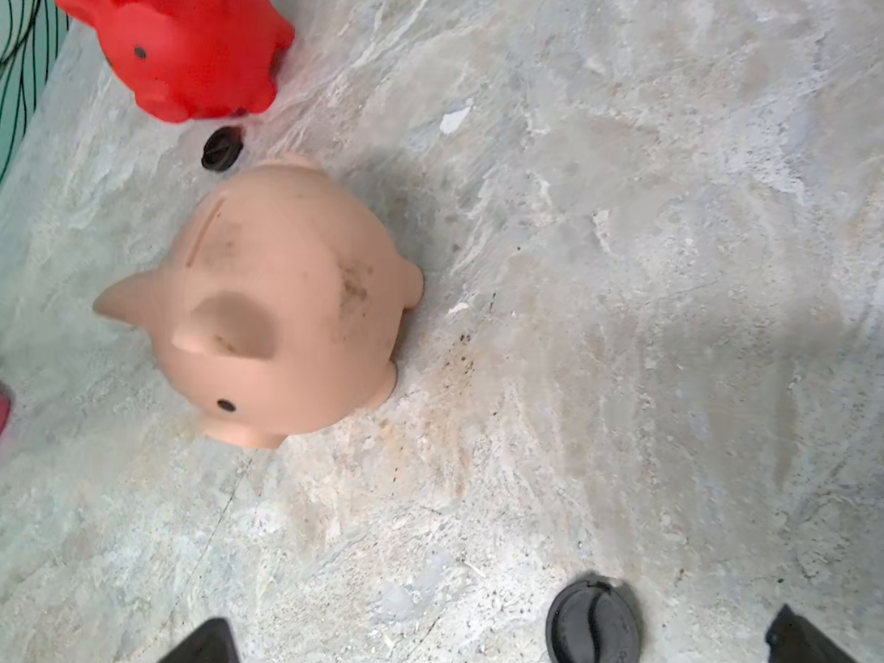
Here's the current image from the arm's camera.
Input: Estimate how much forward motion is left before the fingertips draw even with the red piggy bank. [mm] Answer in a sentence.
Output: Along the gripper's pointing direction, the red piggy bank lies ahead of the fingertips by 312 millimetres.
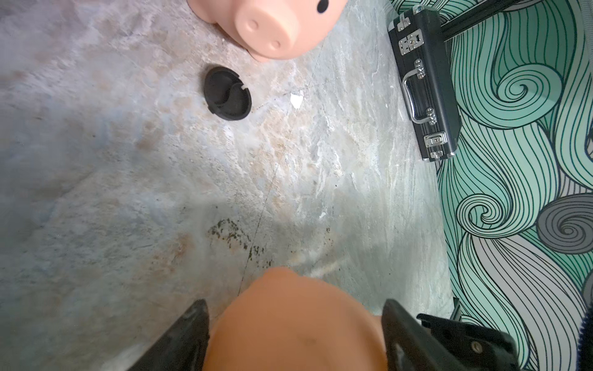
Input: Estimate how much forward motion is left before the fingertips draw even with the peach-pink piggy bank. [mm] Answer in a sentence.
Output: Along the gripper's pointing direction, the peach-pink piggy bank lies ahead of the fingertips by 82 millimetres.
